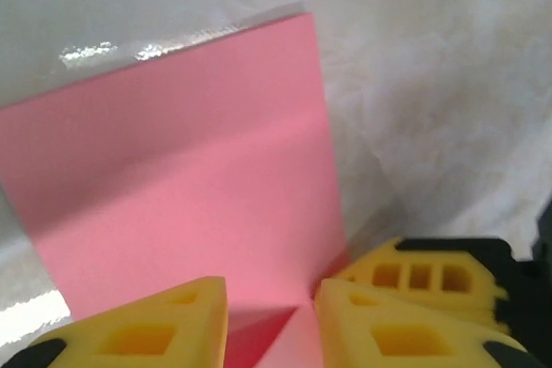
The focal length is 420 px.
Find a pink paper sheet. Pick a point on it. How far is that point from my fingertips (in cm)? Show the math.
Where the fingertips would meet: at (274, 297), depth ≈ 9.4 cm
Pink paper sheet: at (151, 177), depth ≈ 11.7 cm
Ahead = object depth - fingertip depth = 11.7 - 9.4 = 2.3 cm
Right of the fingertips ≈ -3.4 cm
Down from the fingertips ≈ -2.5 cm
Total distance = √(ahead² + right² + down²) = √(2.3² + (-3.4)² + (-2.5)²) = 4.8 cm
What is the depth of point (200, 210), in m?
0.128
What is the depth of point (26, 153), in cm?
9.9
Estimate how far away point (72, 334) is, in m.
0.065
